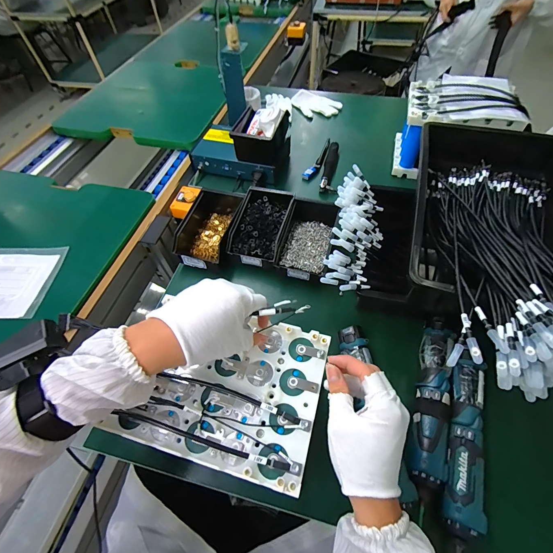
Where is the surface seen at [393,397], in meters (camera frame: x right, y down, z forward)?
(0.117, 0.121, 0.293)

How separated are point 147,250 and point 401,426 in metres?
0.597

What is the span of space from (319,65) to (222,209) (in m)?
1.860

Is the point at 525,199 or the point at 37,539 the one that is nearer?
the point at 525,199

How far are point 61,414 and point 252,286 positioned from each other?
0.407 m

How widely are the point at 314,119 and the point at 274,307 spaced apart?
0.844 meters

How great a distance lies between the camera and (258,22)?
144.2 cm

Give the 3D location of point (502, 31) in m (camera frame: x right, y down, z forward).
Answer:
(0.727, -0.788, 0.964)

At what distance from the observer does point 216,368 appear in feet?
1.195

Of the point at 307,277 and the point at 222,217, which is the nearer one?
the point at 307,277

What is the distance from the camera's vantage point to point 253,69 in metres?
1.119

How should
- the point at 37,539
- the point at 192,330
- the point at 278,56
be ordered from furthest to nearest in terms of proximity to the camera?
the point at 278,56 → the point at 37,539 → the point at 192,330

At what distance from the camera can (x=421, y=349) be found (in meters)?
0.496

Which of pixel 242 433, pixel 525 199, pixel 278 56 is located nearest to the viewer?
pixel 242 433

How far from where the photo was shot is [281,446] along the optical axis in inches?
12.46

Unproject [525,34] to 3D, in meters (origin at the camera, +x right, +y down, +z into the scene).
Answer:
(0.880, -0.854, 1.060)

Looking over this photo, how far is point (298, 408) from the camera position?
337mm

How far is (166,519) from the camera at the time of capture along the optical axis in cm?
47.4

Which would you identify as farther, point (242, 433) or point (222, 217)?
point (222, 217)

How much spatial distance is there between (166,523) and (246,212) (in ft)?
1.872

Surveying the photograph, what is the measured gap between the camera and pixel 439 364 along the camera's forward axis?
463 millimetres

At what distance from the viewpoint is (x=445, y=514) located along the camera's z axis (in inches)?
14.49

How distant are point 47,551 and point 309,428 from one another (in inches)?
29.97
